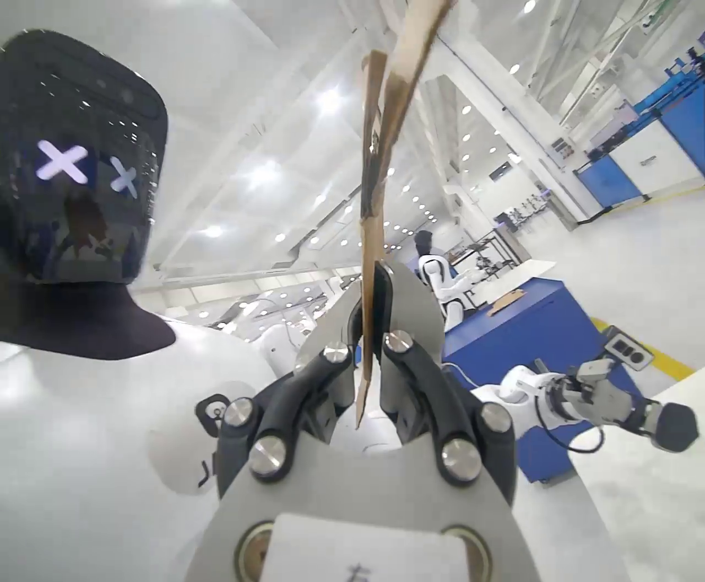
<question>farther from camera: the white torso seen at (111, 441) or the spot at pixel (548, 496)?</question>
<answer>spot at pixel (548, 496)</answer>
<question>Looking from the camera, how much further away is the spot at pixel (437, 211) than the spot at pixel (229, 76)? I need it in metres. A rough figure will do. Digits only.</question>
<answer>3.8</answer>
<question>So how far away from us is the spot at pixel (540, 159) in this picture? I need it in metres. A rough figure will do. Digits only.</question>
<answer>4.0</answer>
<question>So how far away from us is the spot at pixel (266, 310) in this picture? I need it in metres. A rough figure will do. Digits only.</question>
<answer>5.7</answer>
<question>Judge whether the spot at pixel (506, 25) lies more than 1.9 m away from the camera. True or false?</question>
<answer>true</answer>
